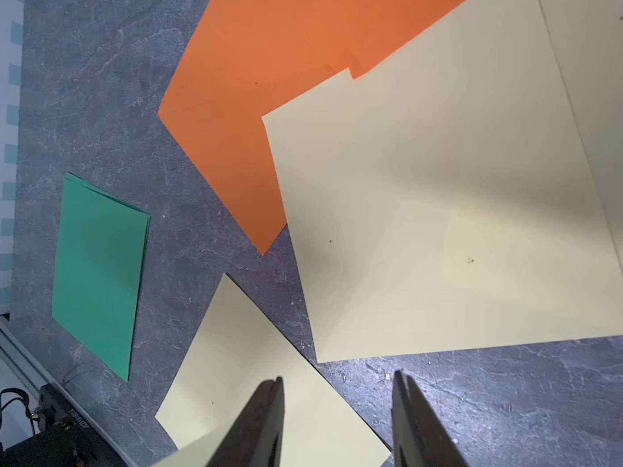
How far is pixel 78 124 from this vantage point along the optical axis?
410 millimetres

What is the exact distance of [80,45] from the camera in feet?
1.327

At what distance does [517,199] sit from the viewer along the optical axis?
0.162 m

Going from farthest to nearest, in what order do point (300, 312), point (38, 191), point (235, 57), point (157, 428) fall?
point (38, 191)
point (157, 428)
point (235, 57)
point (300, 312)

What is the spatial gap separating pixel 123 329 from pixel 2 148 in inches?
16.40

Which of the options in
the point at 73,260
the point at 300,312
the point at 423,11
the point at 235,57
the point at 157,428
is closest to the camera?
the point at 423,11

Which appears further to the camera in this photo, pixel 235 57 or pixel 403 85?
pixel 235 57

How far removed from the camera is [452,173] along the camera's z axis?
18.0 centimetres

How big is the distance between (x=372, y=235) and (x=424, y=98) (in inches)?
3.51

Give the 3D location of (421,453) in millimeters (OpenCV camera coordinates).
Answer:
(26, 48, 67)

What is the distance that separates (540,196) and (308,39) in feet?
0.622

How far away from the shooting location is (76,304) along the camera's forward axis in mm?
423

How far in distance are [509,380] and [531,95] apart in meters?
0.152

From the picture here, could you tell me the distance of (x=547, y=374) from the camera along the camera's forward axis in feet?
0.515

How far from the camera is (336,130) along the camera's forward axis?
219 millimetres

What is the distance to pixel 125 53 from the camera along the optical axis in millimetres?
354

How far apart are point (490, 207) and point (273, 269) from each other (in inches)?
6.54

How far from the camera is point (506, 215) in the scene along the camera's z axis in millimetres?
165

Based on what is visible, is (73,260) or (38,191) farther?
(38,191)

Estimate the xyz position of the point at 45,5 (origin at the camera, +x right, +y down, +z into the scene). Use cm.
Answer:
(-37.3, -29.9, 45.1)

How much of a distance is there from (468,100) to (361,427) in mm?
219

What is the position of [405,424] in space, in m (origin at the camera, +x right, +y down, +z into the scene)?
(0.026, 0.048, 0.078)

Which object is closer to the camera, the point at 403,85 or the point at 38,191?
the point at 403,85
